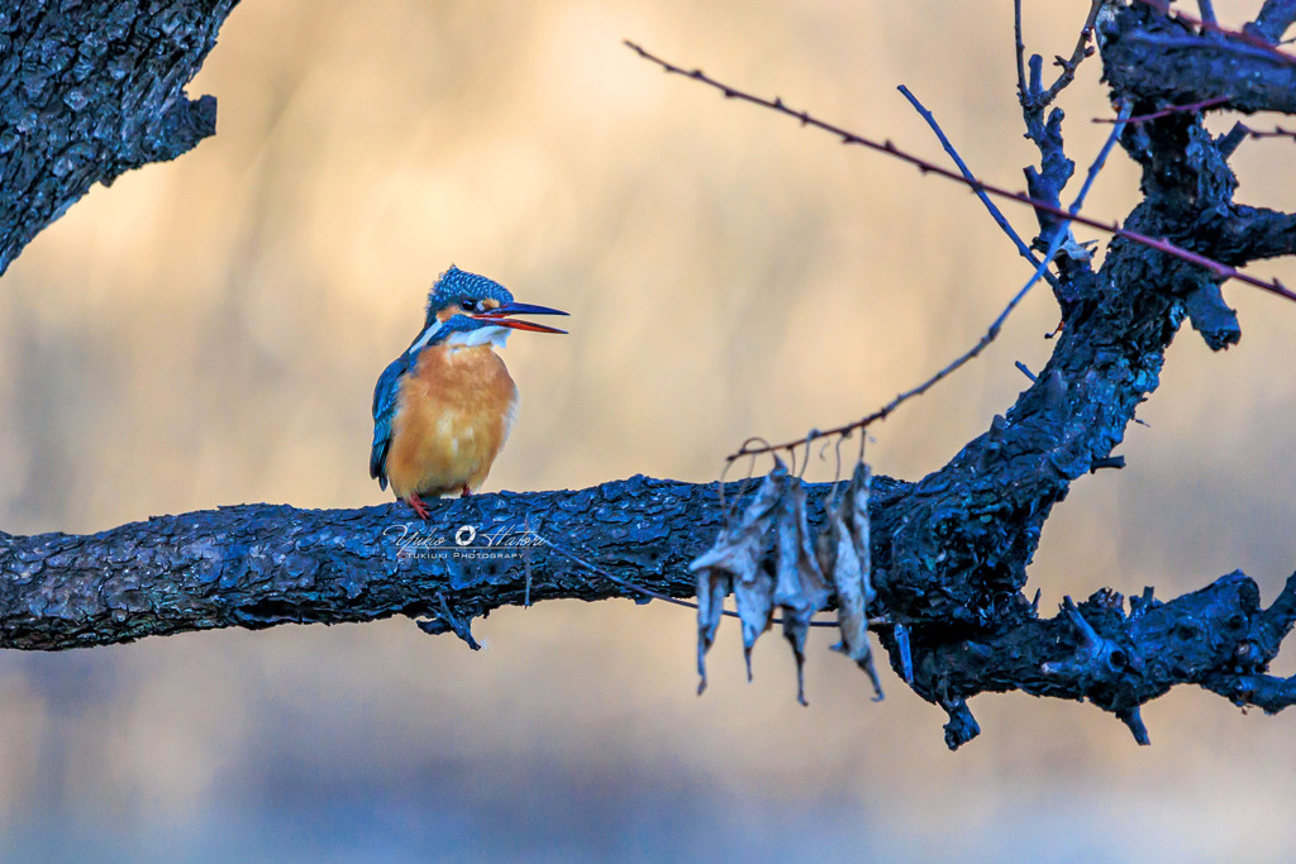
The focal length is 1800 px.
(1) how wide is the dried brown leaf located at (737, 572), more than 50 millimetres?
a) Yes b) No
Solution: b) No
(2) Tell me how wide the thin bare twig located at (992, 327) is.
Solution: 3 millimetres
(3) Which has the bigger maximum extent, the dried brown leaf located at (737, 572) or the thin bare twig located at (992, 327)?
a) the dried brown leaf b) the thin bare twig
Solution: b) the thin bare twig
